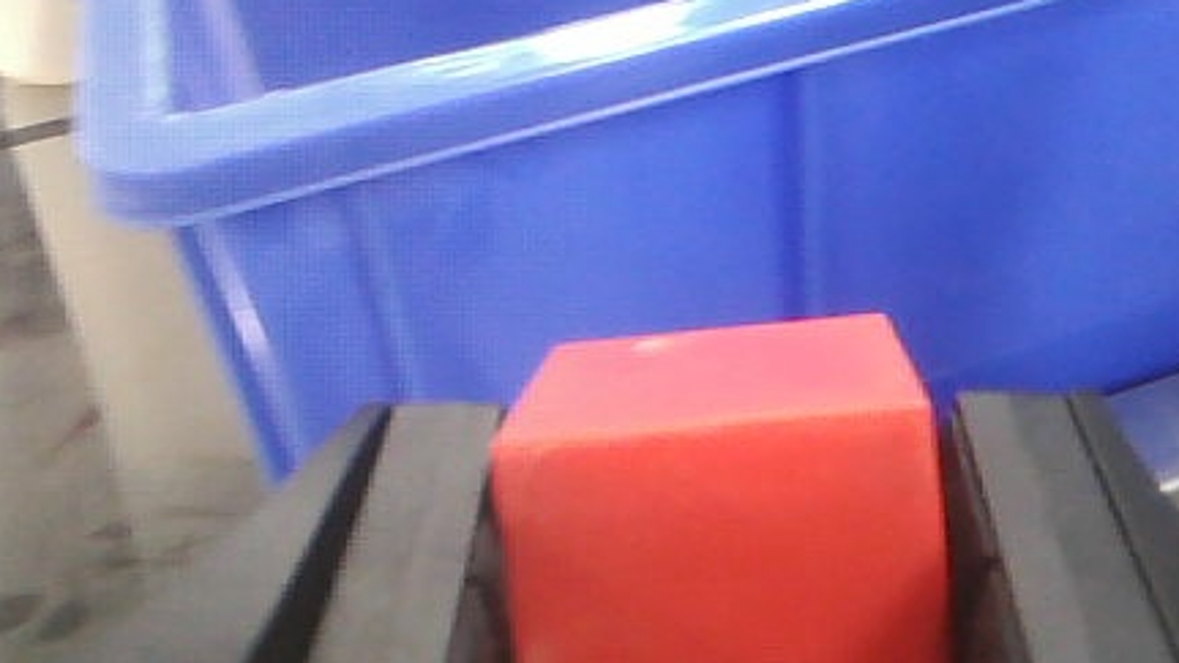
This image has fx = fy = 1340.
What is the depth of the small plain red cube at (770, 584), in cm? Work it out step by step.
Physical span ≈ 3.4 cm
Opposite edges: (511, 608), (945, 568)
Span in pixels = √((945 - 511)² + (608 - 568)²) = 436 px
Distance = focal length × physical span / span in pixels = 1340 × 3.4 / 436 = 10.4 cm
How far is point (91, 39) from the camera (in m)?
0.294
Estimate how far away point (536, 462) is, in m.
0.104
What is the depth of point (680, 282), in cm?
32.6
